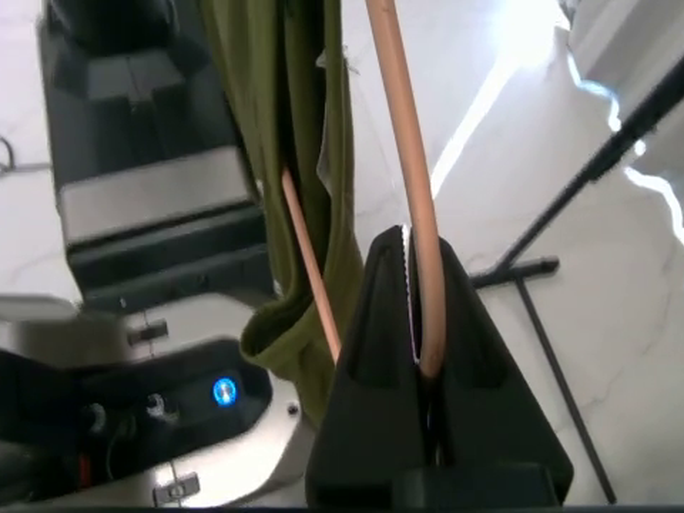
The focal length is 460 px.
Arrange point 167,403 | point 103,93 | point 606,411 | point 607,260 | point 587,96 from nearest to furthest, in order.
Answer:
point 167,403 < point 103,93 < point 606,411 < point 607,260 < point 587,96

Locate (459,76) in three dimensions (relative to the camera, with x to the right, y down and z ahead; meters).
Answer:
(0.393, -0.603, 1.518)

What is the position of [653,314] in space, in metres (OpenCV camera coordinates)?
(0.847, 0.157, 1.197)

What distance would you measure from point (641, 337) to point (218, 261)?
3.981ft

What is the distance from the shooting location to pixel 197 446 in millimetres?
310

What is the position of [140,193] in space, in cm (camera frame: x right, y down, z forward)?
(-15.6, -4.9, 36.5)

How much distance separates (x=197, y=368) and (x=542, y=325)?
1032 mm

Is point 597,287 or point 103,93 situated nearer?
point 103,93

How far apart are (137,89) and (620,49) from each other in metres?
1.564

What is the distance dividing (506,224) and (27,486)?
4.040 ft

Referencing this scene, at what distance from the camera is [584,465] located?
1011 millimetres

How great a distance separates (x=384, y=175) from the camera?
1.312 m

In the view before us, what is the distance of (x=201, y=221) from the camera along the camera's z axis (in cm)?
36.4

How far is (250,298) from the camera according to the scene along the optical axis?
0.353 metres

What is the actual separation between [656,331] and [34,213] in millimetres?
1584

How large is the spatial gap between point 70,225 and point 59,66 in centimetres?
15.6

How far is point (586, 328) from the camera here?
116.6 centimetres

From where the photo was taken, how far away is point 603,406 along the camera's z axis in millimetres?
1079

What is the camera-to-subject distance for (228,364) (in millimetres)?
338

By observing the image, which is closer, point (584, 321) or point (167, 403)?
point (167, 403)

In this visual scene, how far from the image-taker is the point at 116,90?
403mm

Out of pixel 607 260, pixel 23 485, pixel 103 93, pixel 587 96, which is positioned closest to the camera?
pixel 23 485

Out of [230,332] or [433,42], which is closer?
[230,332]
